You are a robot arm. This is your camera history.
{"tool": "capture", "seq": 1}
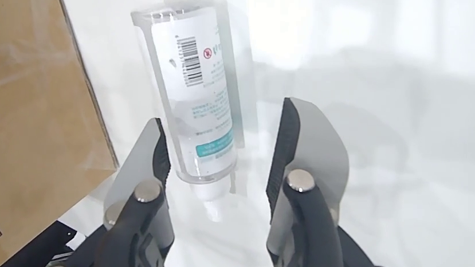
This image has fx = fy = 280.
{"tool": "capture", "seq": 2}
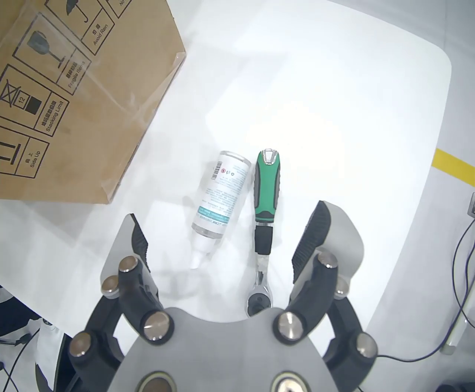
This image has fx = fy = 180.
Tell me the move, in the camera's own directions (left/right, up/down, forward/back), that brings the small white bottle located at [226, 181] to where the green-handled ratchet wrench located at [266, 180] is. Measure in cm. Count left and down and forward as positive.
[-4.4, -0.2, 0.4]
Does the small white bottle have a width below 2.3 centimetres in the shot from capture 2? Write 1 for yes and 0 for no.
0
